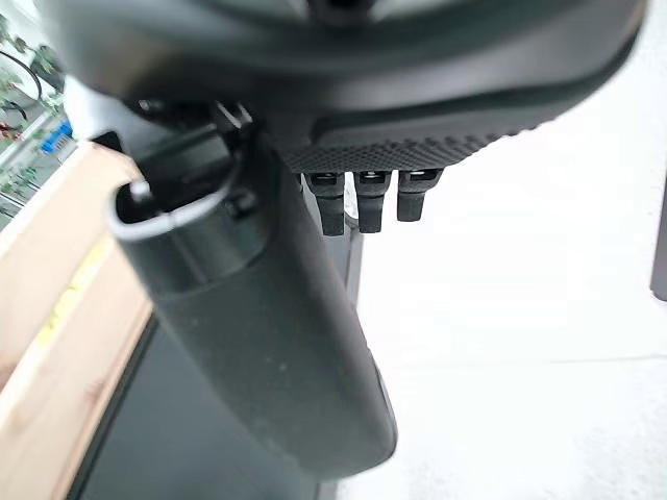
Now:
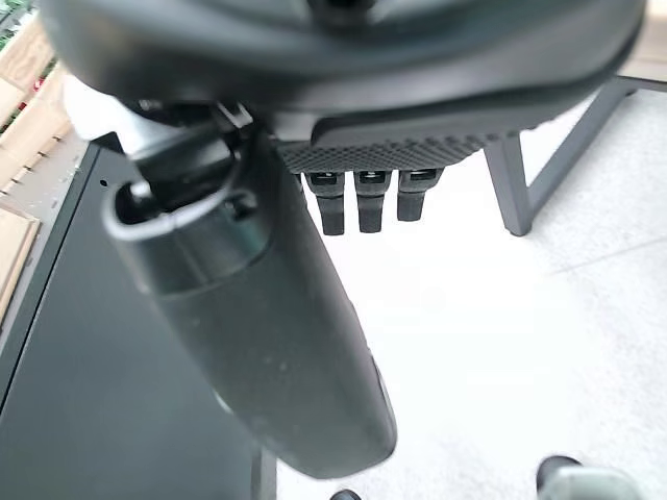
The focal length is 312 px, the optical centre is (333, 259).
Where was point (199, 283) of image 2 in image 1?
on the gripper
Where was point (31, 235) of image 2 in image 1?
hidden
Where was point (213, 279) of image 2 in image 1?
on the gripper
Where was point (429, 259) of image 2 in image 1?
[546, 303]
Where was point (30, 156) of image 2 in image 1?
hidden
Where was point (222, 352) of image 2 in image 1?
on the gripper
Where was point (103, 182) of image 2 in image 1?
hidden
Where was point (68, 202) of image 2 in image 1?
hidden
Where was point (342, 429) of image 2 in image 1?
on the gripper
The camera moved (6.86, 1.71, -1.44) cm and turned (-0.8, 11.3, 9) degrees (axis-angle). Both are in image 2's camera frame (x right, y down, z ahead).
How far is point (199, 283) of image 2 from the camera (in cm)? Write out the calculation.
In image 1: it moves with the camera, so can't triangulate
Depth by eye ≈ 5.2 cm
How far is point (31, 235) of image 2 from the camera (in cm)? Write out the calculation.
In image 1: hidden, so can't triangulate
Depth by eye ≈ 38.3 cm
